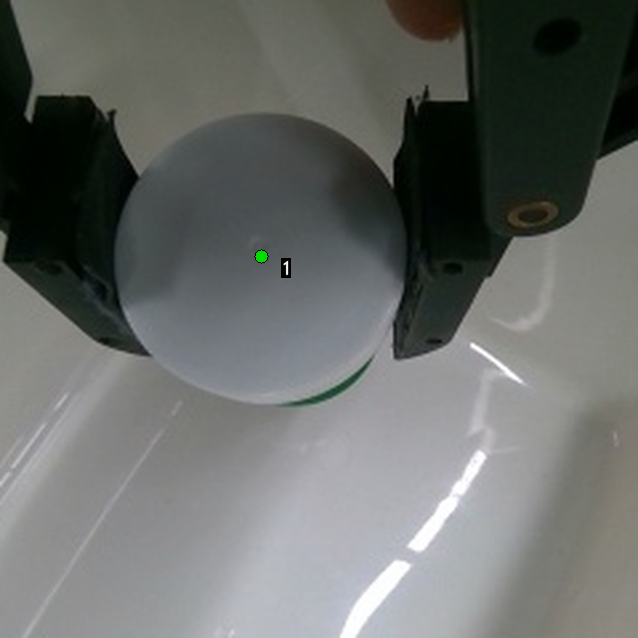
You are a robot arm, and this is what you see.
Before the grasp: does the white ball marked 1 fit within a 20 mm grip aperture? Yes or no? no
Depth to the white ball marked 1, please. 87 mm
